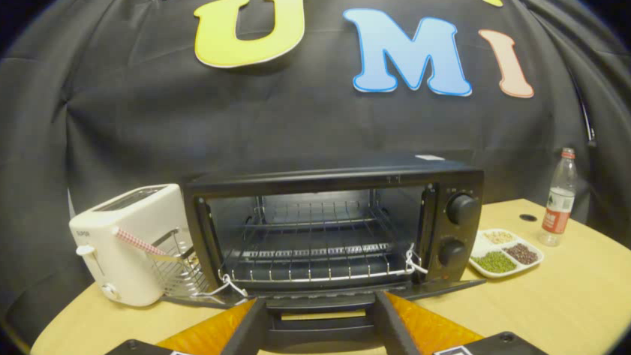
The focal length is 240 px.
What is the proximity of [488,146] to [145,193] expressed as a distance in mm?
854

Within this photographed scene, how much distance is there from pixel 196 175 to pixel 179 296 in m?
0.36

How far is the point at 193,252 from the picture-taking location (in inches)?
11.21

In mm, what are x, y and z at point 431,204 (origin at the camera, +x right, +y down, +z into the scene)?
(128, 32, 242)

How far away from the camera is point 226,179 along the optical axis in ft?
0.80

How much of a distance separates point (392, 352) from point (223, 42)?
717 mm

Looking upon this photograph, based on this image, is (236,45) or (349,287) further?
(236,45)

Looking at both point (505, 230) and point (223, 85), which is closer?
point (505, 230)

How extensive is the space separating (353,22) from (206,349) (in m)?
0.73

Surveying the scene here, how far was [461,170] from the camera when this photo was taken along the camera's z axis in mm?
232

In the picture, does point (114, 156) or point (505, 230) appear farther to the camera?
point (114, 156)

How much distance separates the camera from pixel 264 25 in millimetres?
518

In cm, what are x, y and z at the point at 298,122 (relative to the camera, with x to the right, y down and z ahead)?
(-4.1, -14.8, 55.6)

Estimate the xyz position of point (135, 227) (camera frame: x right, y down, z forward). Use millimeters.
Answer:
(-266, 77, 274)

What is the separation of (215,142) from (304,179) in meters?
0.41

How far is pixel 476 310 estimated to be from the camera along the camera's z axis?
21.9 cm

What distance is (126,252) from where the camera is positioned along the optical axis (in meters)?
0.25

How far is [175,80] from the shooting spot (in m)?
0.51

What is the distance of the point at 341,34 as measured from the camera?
52.2 centimetres

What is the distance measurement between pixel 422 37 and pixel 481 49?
224mm

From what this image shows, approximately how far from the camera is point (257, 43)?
0.52 metres

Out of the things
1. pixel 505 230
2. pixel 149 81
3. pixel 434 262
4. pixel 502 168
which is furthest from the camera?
pixel 502 168

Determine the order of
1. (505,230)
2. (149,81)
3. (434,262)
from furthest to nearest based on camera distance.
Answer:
(149,81) > (505,230) > (434,262)
